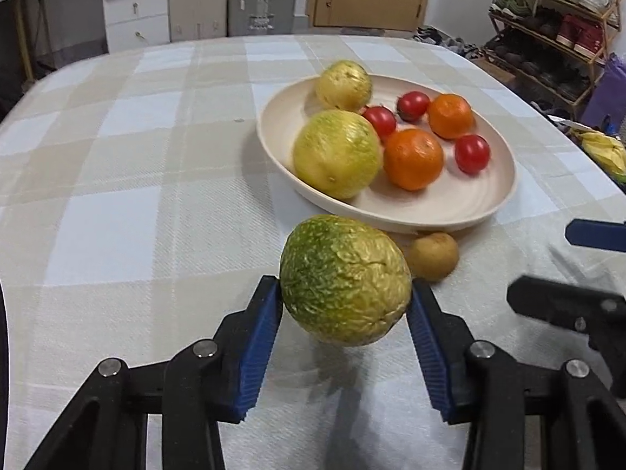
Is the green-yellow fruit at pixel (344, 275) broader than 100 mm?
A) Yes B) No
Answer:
B) No
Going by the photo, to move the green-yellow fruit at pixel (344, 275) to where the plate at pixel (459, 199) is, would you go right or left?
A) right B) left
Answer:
A) right
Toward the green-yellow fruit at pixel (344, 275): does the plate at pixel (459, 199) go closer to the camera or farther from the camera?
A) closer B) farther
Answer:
A) closer
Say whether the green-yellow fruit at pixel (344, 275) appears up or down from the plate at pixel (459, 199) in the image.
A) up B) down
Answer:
B) down
